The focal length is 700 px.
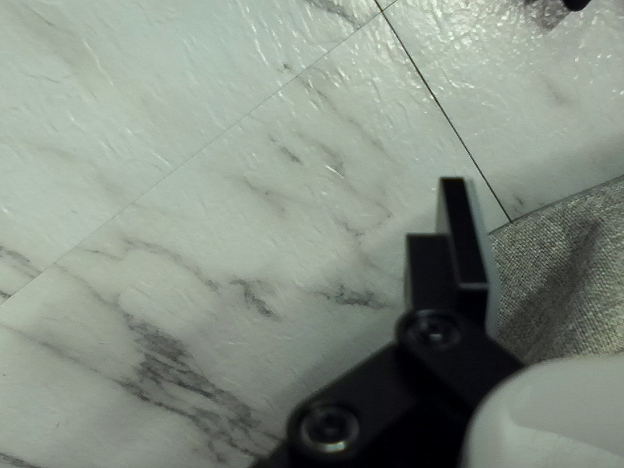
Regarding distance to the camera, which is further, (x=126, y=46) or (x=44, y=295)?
(x=44, y=295)

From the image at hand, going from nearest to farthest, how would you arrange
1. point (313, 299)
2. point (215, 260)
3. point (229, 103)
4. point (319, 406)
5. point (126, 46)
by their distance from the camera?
point (319, 406) → point (126, 46) → point (229, 103) → point (215, 260) → point (313, 299)

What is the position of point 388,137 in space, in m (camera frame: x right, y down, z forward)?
(0.037, -0.047, 0.331)

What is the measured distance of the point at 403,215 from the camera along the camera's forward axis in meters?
0.354

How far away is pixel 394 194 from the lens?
347 mm

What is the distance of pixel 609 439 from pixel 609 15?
31.8 centimetres

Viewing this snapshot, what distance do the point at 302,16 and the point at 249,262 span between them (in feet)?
0.392

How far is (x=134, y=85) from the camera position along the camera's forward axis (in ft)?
0.953

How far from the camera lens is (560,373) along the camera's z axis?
77 millimetres

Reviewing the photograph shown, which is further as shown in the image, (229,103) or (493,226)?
(493,226)

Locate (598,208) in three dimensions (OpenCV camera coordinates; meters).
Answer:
(0.140, -0.012, 0.330)

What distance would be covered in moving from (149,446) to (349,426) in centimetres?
30.3

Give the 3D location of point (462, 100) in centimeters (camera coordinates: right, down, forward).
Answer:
(7.4, -6.5, 33.4)

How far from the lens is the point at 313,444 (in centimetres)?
9.5

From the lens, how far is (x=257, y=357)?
0.369 metres

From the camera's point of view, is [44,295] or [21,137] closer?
[21,137]

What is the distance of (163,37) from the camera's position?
11.21 inches

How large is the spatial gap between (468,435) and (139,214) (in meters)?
0.257

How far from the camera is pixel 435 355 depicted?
10.1 cm

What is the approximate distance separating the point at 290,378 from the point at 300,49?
176 millimetres

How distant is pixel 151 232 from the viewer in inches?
12.67

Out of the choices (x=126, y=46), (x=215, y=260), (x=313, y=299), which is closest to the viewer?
(x=126, y=46)

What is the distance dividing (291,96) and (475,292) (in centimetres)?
21.6
